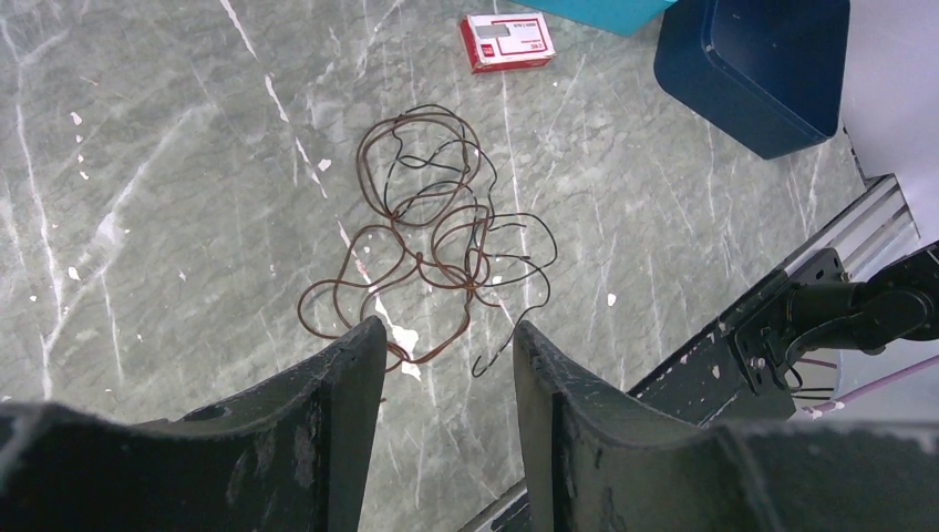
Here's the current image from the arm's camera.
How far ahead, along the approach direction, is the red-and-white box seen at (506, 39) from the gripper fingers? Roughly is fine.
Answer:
0.28 m.
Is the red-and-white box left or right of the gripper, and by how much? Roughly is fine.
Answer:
Roughly 0.03 m to the right for the red-and-white box.
